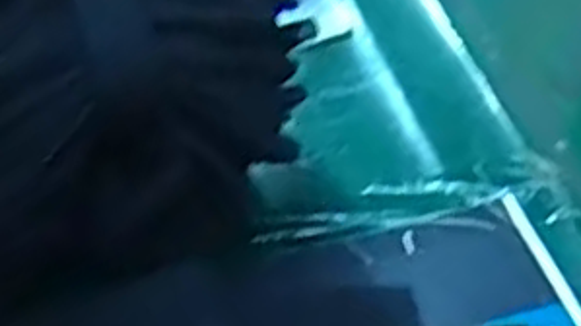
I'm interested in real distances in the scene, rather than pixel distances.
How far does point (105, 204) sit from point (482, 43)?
0.909 feet

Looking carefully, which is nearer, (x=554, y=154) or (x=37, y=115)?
(x=37, y=115)

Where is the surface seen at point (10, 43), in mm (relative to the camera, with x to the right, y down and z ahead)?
(-113, -48, 443)

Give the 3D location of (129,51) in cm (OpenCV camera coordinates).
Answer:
(-7.0, -4.8, 48.0)

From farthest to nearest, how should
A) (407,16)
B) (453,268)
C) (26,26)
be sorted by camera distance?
1. (407,16)
2. (453,268)
3. (26,26)

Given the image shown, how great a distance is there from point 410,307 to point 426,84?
16.0cm

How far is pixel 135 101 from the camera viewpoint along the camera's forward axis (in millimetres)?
484

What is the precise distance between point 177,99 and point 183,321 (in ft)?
0.322

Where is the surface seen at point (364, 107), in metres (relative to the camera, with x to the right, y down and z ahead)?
(0.042, -0.032, 0.635)

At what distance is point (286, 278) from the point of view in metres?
0.527

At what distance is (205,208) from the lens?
51.9cm

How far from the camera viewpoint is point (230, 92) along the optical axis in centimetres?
50.4

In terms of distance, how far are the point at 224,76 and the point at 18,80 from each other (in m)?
0.099

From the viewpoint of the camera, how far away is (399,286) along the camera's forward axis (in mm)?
539

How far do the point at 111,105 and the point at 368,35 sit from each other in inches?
9.81

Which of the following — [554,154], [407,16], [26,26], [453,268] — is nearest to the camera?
[26,26]

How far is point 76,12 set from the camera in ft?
1.525

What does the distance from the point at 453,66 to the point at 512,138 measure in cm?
5.9

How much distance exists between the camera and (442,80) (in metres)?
0.637

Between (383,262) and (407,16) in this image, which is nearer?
(383,262)

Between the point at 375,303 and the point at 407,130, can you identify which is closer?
the point at 375,303

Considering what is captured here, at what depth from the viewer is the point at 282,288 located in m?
0.517

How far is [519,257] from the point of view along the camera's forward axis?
549mm
